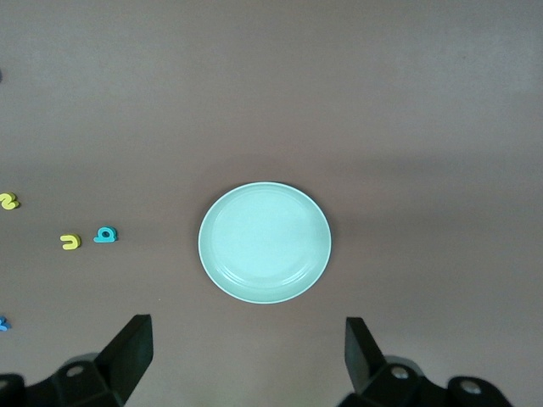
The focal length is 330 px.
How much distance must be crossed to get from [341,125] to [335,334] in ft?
1.16

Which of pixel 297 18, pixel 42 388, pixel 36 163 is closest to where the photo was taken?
pixel 42 388

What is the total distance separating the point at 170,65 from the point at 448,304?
0.57 meters

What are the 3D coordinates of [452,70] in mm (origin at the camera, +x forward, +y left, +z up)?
(446, -245, 184)

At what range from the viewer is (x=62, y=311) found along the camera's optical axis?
54.4 centimetres

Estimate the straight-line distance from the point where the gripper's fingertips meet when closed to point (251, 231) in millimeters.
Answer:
343

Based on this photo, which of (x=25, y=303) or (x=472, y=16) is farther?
(x=25, y=303)

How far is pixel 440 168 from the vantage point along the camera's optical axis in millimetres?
486

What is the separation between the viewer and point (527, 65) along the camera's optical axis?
447mm

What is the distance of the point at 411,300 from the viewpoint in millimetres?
550

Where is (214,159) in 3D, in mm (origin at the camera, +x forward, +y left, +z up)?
(475, 86, 65)

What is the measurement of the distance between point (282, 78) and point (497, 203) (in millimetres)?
380

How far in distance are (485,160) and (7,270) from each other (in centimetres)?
76.0

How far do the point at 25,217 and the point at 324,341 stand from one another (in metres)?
0.52

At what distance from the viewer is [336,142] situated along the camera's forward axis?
0.47 meters

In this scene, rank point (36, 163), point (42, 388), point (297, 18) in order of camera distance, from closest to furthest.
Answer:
point (42, 388) → point (297, 18) → point (36, 163)

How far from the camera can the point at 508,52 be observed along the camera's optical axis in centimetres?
44.1

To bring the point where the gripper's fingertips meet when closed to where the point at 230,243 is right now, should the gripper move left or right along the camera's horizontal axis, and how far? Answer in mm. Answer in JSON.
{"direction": "left", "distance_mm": 56}

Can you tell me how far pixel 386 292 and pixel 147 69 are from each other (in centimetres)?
49.6

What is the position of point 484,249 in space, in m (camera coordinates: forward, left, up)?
(0.526, -0.342, -0.073)

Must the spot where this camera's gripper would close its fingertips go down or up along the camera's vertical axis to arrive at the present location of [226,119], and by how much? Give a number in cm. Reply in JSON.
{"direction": "up", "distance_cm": 17.8}

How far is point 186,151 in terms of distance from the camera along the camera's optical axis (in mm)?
470

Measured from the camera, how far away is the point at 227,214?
1.621 feet

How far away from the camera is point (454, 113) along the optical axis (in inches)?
18.23

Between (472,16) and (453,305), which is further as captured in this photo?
(453,305)

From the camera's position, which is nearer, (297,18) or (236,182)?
(297,18)

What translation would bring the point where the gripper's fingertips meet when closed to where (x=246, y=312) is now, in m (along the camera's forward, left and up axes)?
(0.389, 0.035, -0.122)
